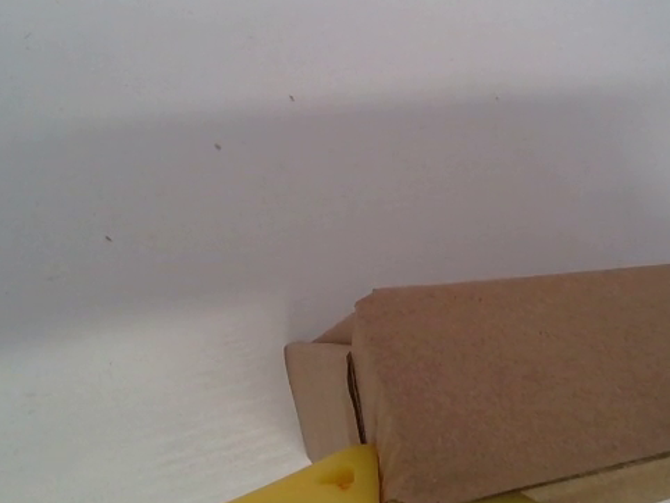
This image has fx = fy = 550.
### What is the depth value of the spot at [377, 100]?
Around 20.3 cm

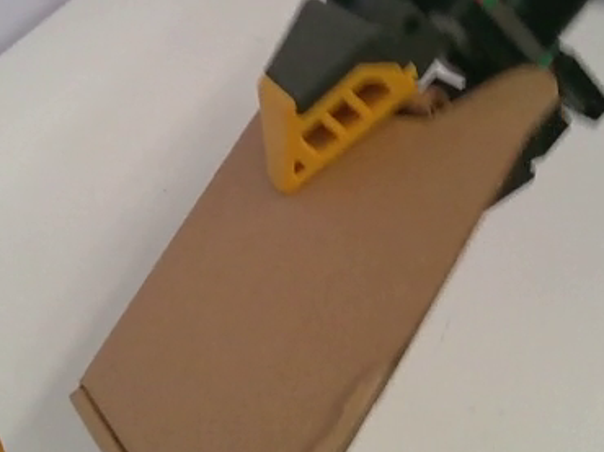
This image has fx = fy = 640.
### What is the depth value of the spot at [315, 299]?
Around 19.1 cm

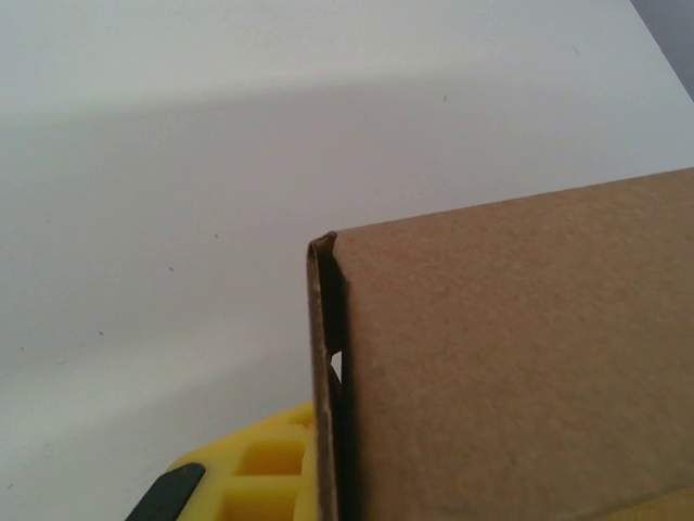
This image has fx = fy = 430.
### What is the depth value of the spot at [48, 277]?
Around 21.5 cm

